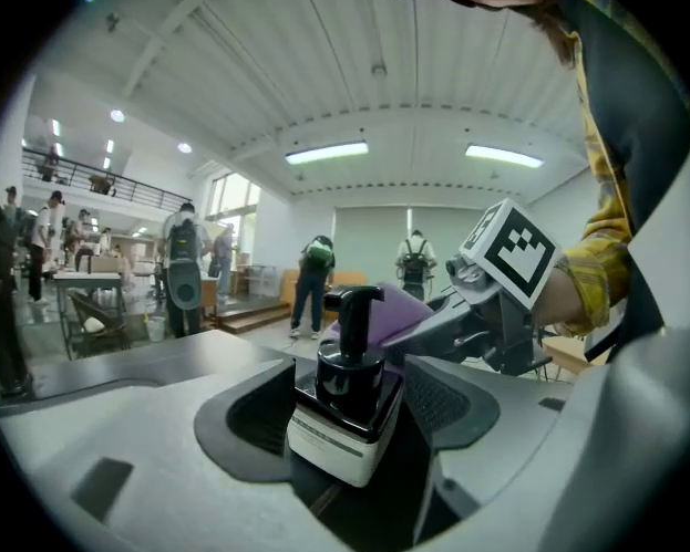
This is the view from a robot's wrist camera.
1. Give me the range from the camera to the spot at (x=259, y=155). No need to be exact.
248 cm.
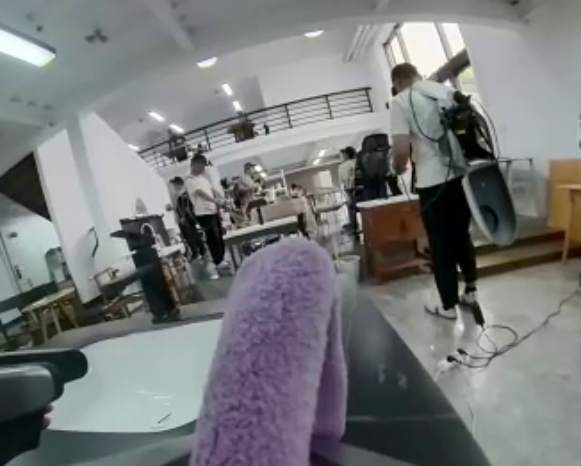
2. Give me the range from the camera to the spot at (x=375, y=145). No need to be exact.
294 cm.
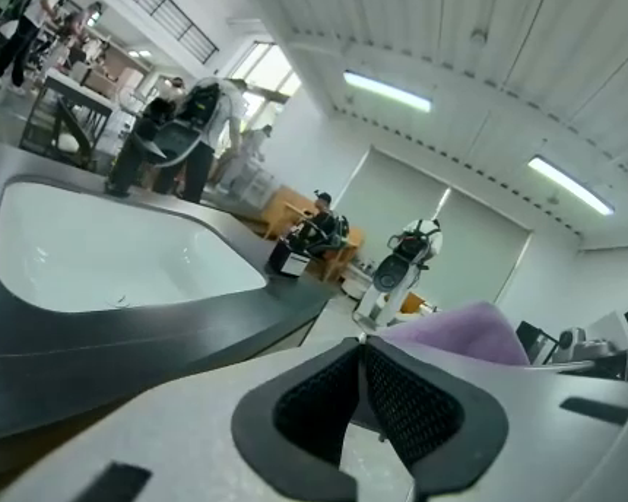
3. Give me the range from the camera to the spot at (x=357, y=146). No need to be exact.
406 cm.
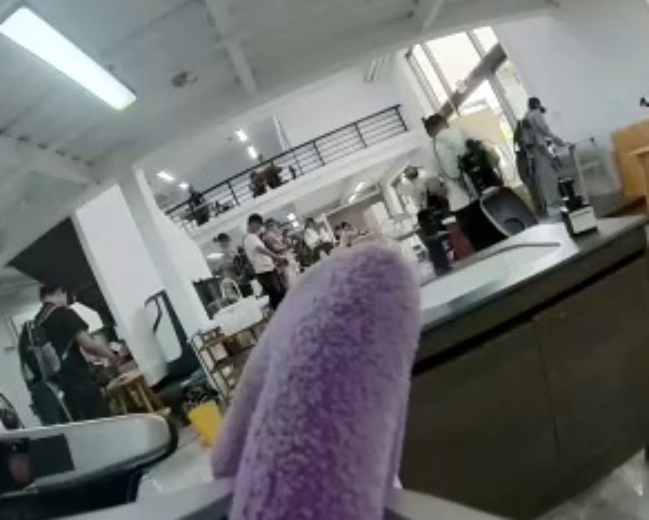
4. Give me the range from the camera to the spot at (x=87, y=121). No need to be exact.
257 cm.
